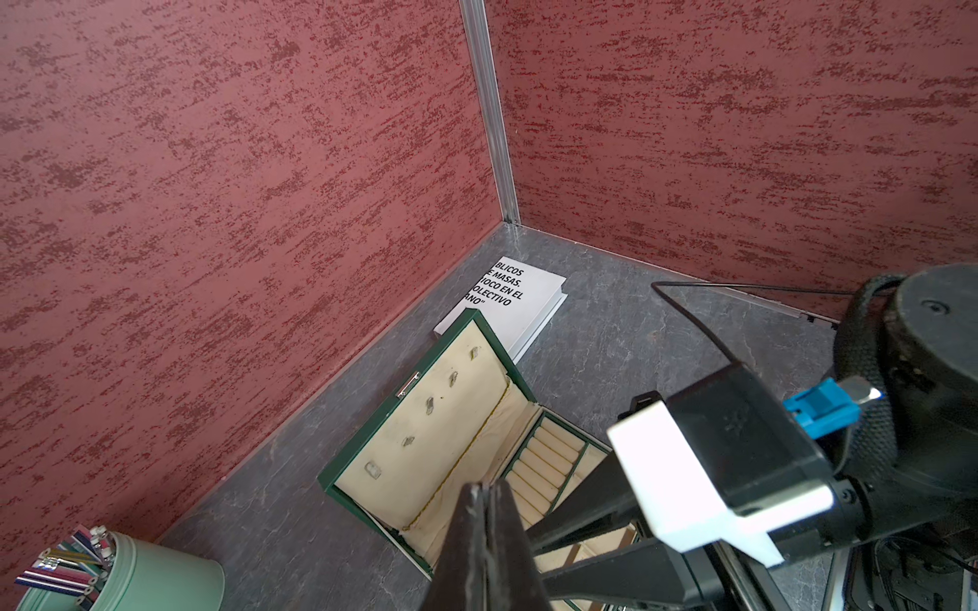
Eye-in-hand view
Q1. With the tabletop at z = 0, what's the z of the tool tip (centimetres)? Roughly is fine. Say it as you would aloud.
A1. forty centimetres

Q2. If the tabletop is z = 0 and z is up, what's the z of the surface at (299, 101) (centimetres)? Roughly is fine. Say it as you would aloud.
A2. forty centimetres

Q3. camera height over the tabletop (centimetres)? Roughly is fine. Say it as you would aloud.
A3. fifty centimetres

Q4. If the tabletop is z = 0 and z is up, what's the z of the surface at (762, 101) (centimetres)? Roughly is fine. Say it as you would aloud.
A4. twenty-seven centimetres

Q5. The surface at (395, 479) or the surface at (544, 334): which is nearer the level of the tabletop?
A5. the surface at (544, 334)

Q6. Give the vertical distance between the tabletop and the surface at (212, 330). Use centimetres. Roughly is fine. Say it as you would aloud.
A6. twenty centimetres

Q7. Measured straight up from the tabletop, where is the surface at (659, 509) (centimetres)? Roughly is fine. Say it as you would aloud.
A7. thirty-nine centimetres

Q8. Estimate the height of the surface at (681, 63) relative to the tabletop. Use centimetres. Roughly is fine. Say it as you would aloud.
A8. thirty-two centimetres

